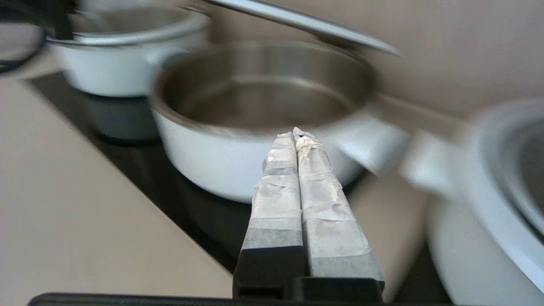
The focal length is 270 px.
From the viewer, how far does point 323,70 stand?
0.487 meters

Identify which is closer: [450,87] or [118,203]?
[118,203]

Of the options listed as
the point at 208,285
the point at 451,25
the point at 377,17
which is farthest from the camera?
the point at 377,17

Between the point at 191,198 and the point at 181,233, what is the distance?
52mm

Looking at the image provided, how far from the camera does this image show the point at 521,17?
0.334 meters

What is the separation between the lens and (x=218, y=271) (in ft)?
0.939

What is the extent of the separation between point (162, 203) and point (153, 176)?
0.060 meters

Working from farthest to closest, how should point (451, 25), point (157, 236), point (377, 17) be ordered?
point (377, 17) → point (451, 25) → point (157, 236)

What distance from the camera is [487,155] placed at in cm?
22.0

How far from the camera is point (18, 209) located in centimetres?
36.0

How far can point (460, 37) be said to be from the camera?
1.258ft

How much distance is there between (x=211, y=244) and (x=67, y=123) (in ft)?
1.383

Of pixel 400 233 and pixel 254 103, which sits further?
pixel 254 103

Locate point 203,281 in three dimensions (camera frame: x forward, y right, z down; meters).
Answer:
(0.280, -0.072, 0.131)

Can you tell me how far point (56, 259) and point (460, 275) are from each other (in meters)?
0.407

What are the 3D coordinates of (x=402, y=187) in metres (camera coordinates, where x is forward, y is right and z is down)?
(0.347, 0.164, 0.042)

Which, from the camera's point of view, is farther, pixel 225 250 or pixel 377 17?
pixel 377 17

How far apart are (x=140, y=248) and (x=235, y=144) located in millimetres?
170

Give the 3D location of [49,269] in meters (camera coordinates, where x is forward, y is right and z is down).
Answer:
(0.296, -0.245, 0.126)

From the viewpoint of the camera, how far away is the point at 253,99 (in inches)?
20.31

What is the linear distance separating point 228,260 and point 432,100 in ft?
1.328

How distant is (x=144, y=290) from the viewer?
27.1cm

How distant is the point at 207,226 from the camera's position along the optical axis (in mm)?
327
